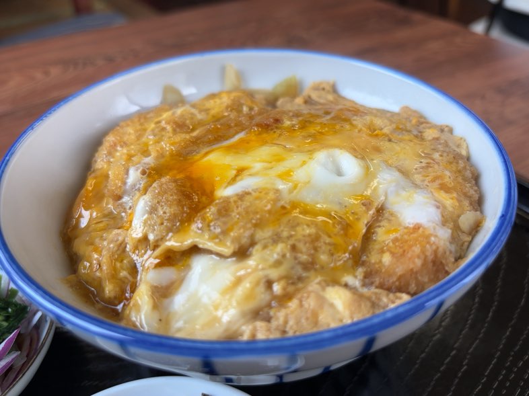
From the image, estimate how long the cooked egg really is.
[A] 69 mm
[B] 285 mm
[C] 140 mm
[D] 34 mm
[C]
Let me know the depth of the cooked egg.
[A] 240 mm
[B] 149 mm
[A]
